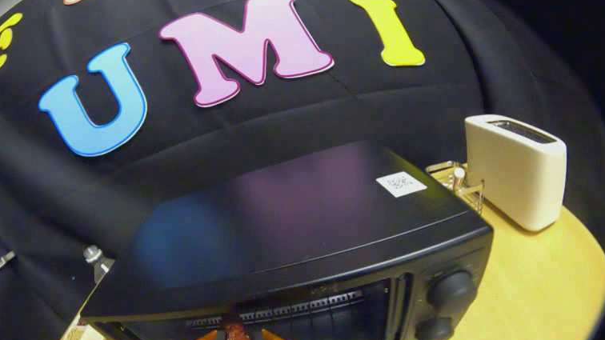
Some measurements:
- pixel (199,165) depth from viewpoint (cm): 61.9
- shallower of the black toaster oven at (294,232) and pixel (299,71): black toaster oven at (294,232)
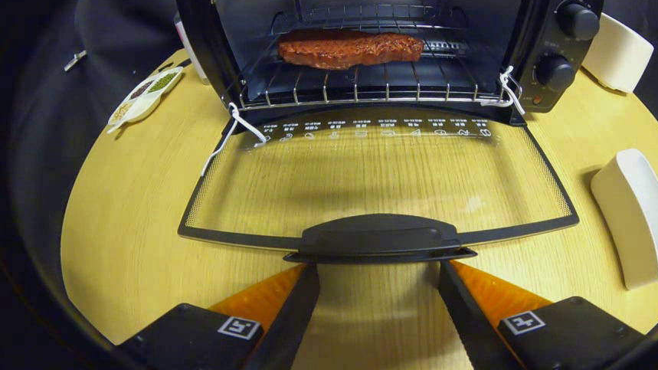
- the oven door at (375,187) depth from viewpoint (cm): 18.9
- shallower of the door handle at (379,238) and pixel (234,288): door handle at (379,238)
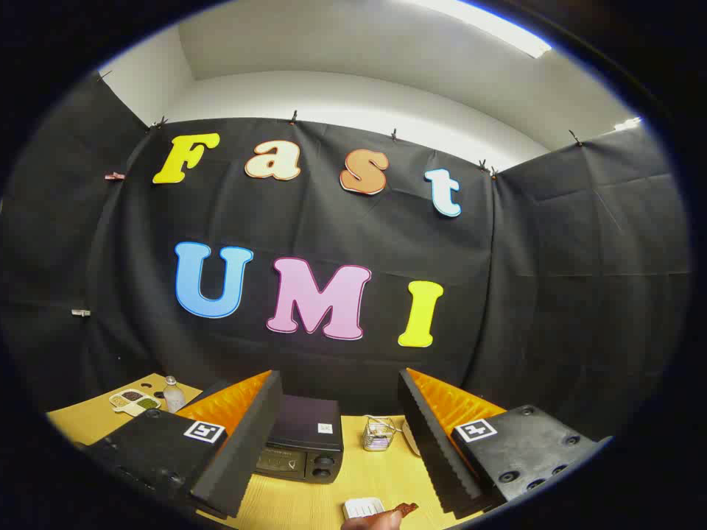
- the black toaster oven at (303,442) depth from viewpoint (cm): 31.6
